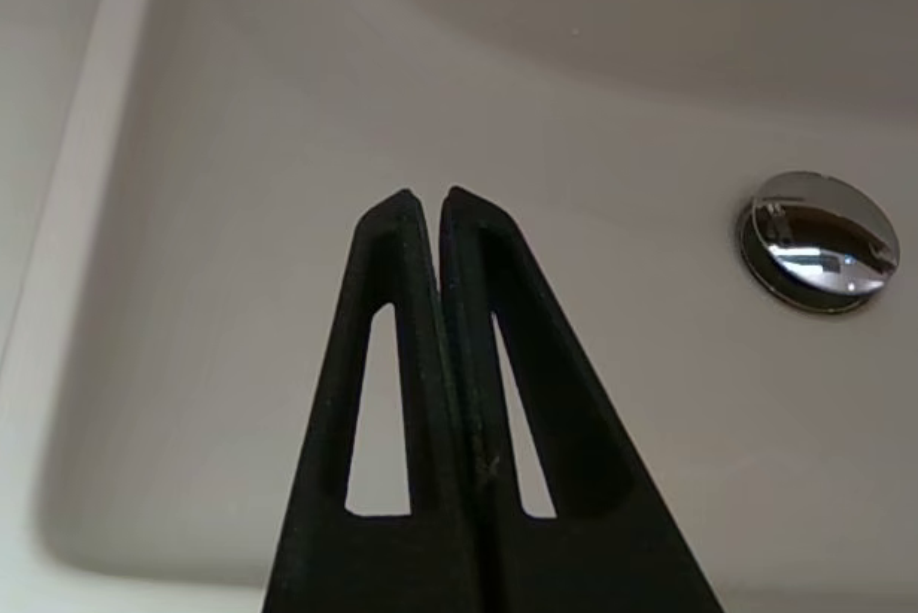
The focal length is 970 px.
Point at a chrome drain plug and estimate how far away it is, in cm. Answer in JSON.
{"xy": [817, 240], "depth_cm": 43.0}
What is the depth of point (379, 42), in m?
0.441
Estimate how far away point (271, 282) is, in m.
0.352
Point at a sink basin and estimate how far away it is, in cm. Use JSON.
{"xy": [613, 5], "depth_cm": 44.5}
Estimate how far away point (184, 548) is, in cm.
29.7
